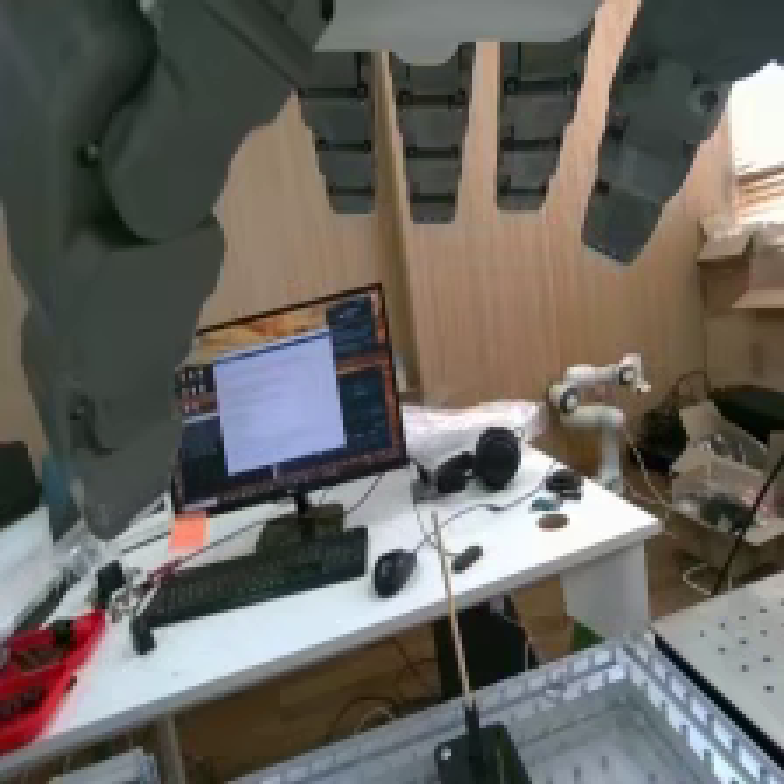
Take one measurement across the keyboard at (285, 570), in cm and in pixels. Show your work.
Real size: about 42.9 cm
Opposite edges: (152, 603), (367, 551)
Size in the image = sqrt((367 - 152)^2 + (603 - 551)^2) = 221 px
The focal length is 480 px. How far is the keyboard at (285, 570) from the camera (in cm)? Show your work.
Distance = focal length * real size / size in the image = 480 * 42.9 / 221 = 93.2 cm
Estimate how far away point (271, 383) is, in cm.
108.0
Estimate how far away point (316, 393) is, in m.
1.081
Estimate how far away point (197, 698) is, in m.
0.708
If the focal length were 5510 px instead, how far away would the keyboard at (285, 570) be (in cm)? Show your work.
Distance = focal length * real size / size in the image = 5510 * 42.9 / 221 = 1069.6 cm
